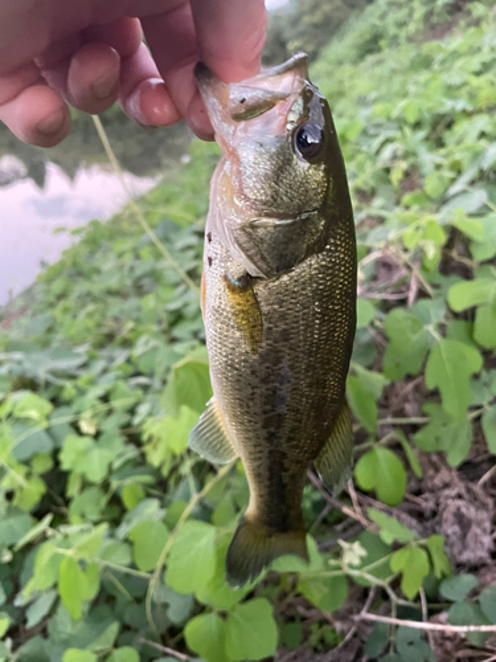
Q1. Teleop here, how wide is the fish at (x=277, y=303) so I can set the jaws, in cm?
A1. 5.6 centimeters

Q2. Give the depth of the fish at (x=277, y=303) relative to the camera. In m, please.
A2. 0.188 meters

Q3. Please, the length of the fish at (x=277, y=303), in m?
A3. 0.180 meters

